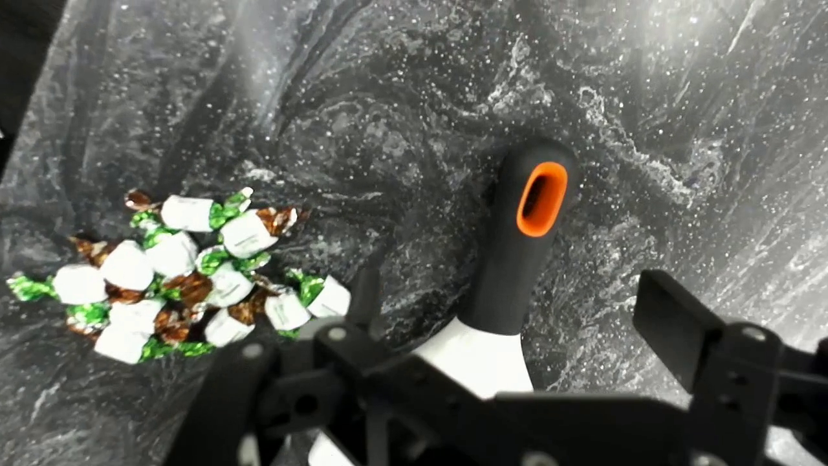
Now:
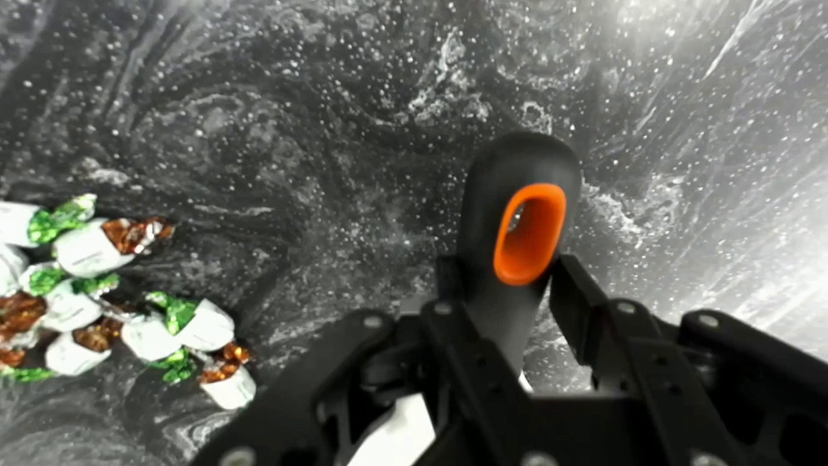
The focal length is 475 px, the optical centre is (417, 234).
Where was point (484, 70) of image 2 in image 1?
[546, 64]
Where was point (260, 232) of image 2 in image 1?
[372, 214]
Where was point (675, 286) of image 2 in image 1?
[728, 242]
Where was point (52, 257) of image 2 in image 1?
[218, 242]
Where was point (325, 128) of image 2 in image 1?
[423, 122]
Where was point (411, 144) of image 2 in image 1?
[491, 129]
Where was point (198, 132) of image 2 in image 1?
[327, 133]
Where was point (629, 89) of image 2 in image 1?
[665, 69]
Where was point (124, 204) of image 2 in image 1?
[270, 196]
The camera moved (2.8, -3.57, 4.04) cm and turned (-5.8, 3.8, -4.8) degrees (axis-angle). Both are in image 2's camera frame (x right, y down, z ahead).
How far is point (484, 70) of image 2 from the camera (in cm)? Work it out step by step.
Same point in image 1: (546, 64)
Lens distortion: small
Without the rotation = (546, 64) rotated by (5.8, -3.8, 4.8) degrees = (533, 22)
Shift in x = 533 - 484 = 49 px
Pixels from centre = 533 - 417 = 116 px
Depth = (focal length * move right - pixels from centre * move ahead) / shift = (475 * 2.8 - 116 * 4.04) / 49 = (1330 - 468.64) / 49 = 861.36 / 49 = 17.6 cm
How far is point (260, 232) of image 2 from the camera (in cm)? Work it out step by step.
Same point in image 1: (372, 214)
Lens distortion: small
Without the rotation = (372, 214) rotated by (5.8, -3.8, 4.8) degrees = (343, 160)
Shift in x = 343 - 260 = 83 px
Pixels from centre = 343 - 417 = -74 px
Depth = (focal length * move right - pixels from centre * move ahead) / shift = (475 * 2.8 - (-74) * 4.04) / 83 = (1330 - (-298.96)) / 83 = 1628.96 / 83 = 19.6 cm
